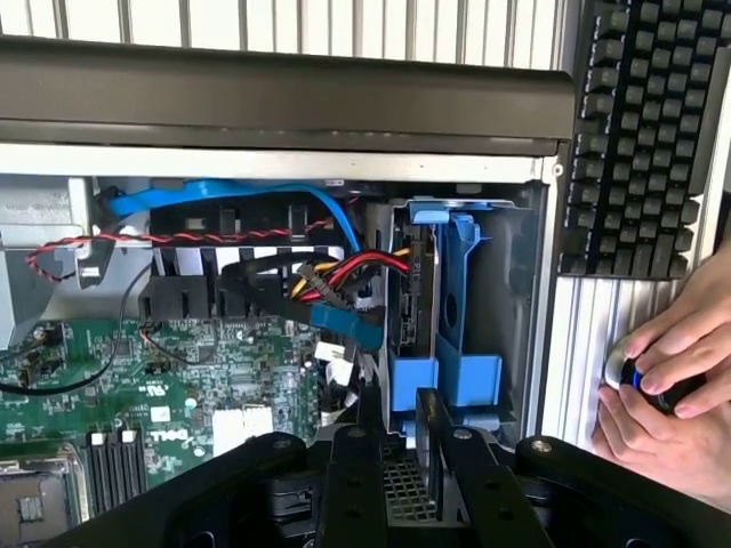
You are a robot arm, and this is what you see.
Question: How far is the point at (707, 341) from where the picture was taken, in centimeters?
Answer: 35.6 centimeters.

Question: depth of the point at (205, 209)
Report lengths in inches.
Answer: 9.3 inches.

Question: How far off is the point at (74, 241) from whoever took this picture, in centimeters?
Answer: 17.3 centimeters.

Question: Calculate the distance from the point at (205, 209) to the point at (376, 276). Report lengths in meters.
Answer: 0.097 meters.

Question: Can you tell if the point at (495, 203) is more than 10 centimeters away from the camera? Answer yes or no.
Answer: Yes.

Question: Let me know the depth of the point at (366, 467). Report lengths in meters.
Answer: 0.089 meters.

